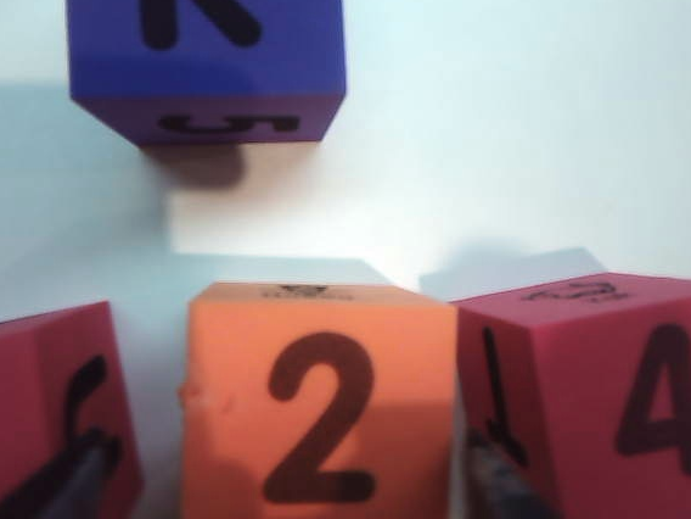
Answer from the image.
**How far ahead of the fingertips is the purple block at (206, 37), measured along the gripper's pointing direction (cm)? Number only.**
4.1

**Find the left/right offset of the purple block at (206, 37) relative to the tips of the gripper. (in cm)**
1.5 to the left

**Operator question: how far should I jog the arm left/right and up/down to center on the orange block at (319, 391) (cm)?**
0.6 to the right, 0.3 up

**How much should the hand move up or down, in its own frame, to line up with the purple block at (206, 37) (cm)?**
6.1 up

